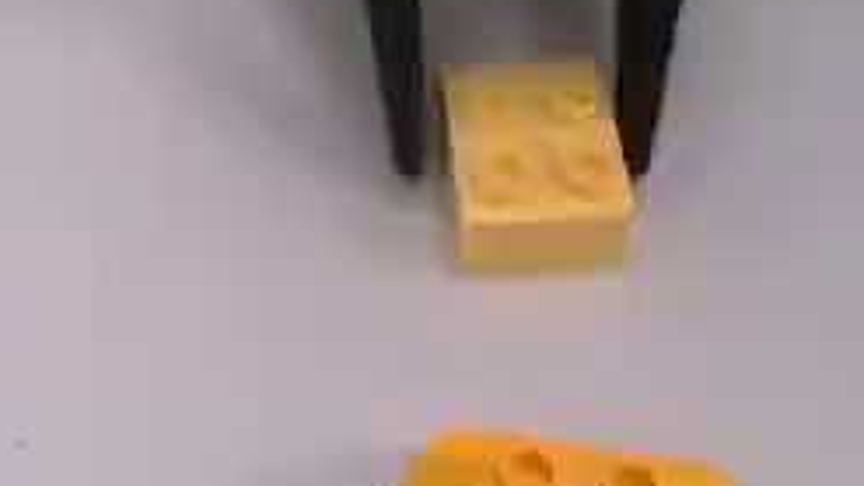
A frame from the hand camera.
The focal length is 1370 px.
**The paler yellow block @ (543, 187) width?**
3.2 cm

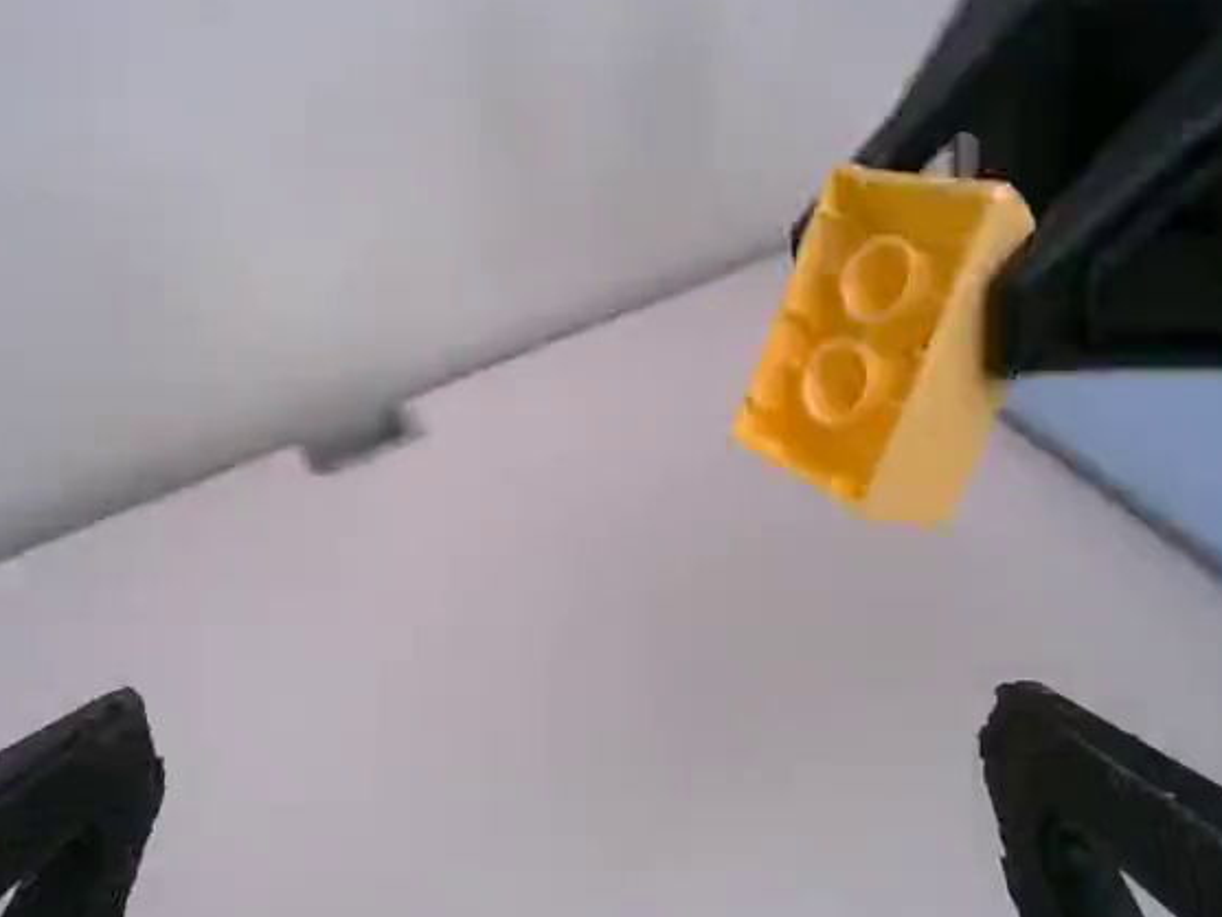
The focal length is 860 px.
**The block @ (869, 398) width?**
2.9 cm

